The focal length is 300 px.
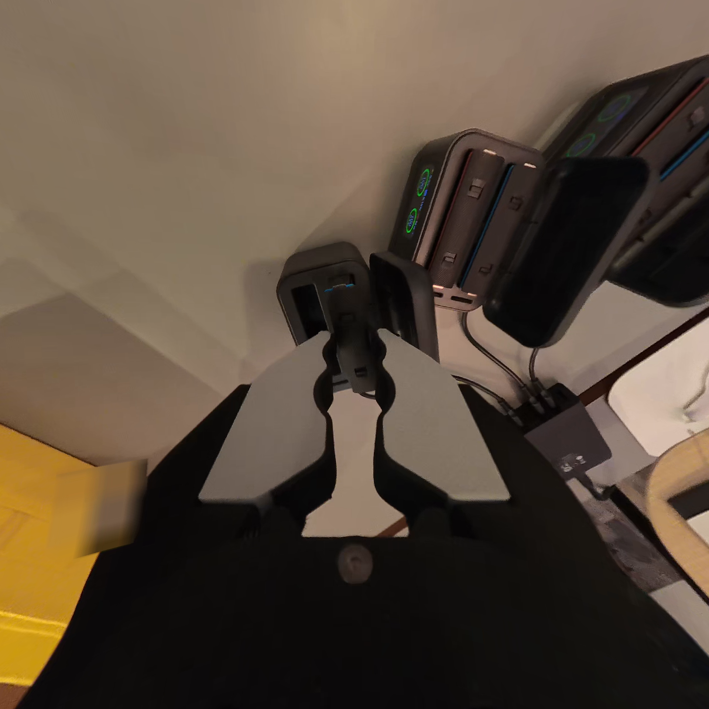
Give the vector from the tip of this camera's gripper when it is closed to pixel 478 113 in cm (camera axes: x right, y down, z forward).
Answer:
(6.6, -11.9, 1.4)

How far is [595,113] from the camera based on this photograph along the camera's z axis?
0.487 ft

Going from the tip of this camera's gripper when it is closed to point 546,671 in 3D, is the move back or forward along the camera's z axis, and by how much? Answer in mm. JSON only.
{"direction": "back", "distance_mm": 105}

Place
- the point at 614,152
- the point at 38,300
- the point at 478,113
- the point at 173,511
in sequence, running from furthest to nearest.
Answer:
1. the point at 38,300
2. the point at 478,113
3. the point at 614,152
4. the point at 173,511

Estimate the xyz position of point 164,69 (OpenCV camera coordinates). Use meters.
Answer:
(-0.087, -0.131, 0.137)

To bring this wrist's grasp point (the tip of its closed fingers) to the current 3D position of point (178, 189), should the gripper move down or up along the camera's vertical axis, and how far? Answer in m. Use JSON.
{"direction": "up", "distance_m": 0.081}

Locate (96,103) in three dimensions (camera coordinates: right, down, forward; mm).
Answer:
(-122, -118, 140)

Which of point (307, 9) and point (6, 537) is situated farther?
point (6, 537)

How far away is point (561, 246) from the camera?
13.0 centimetres

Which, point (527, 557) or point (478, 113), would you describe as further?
point (478, 113)

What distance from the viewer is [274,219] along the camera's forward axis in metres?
0.174

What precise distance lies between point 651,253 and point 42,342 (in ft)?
1.181

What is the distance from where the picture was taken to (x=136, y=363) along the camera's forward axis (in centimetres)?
21.1

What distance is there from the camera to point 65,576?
0.636 ft

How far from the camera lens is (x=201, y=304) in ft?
0.638

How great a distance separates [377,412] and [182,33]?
0.251 m

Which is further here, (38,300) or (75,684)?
(38,300)

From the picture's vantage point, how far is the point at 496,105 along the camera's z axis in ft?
0.515

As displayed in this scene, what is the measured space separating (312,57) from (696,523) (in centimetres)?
31.6

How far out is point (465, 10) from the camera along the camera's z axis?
13.8cm

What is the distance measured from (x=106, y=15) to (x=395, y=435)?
0.208m

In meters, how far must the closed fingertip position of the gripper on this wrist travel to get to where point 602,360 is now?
0.242

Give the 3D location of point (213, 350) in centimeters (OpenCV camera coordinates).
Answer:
(-10.1, -0.3, 21.3)

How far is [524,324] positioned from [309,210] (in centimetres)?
13.2

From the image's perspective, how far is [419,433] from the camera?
0.256 ft

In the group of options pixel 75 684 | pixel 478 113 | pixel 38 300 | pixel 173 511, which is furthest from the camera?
pixel 38 300

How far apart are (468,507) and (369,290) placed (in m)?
0.105
